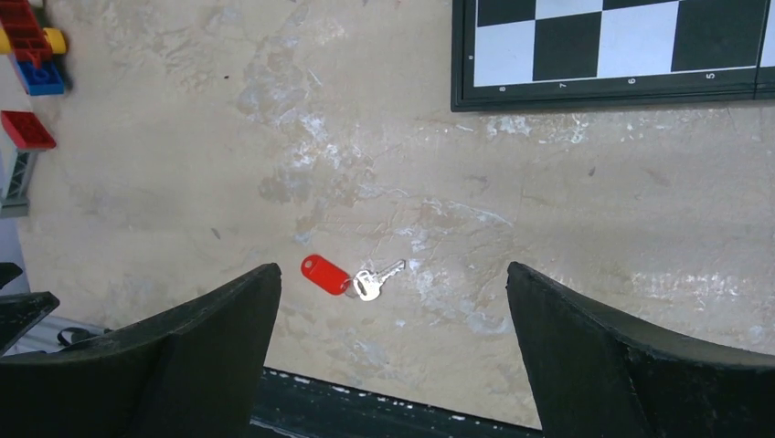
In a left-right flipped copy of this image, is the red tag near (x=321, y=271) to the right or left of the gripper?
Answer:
right
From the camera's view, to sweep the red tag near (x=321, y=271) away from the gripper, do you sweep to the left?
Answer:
yes
